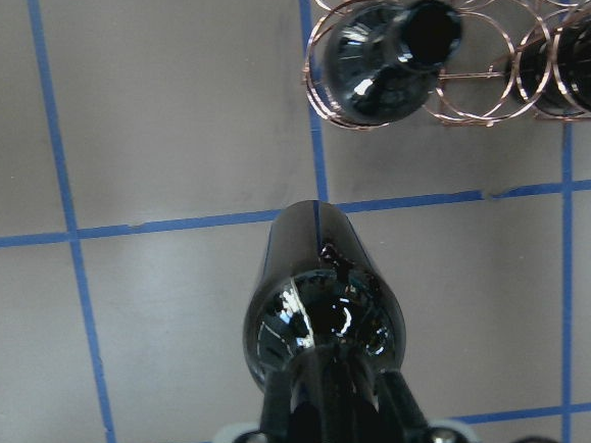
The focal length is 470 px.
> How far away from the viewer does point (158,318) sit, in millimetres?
475
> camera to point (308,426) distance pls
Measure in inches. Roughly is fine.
5
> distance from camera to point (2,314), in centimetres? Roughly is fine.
47
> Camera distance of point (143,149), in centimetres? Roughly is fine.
45
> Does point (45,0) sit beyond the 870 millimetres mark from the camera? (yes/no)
no
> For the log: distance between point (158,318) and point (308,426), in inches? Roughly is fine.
15
